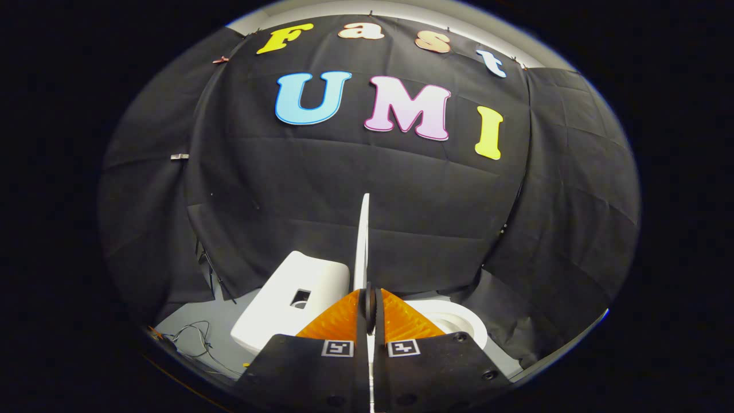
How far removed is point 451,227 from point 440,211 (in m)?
0.129

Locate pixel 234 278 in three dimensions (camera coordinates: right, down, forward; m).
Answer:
(-0.911, 0.525, 0.877)

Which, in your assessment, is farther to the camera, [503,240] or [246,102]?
[503,240]

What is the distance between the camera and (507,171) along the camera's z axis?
79.2cm

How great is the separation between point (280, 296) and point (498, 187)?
108.4 cm

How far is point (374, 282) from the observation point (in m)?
1.044

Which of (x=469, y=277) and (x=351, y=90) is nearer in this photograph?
(x=351, y=90)

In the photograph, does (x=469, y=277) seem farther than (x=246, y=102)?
Yes

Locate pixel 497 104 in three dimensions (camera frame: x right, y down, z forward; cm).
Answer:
(68.3, -66.0, 65.5)

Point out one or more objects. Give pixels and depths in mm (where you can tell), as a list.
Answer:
- white toilet tank (287, 304): 322 mm
- small metal clip (179, 156)
- grey floor (189, 334)
- white toilet lid (362, 241)

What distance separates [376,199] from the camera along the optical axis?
0.845m

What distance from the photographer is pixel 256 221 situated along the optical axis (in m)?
0.860

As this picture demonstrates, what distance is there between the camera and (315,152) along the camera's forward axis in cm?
75.4

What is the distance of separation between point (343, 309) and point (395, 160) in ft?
2.492

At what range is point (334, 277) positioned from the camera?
477 millimetres

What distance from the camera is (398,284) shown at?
1056 mm

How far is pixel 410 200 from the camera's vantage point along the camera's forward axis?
0.850 m

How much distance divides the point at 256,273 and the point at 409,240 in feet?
3.397
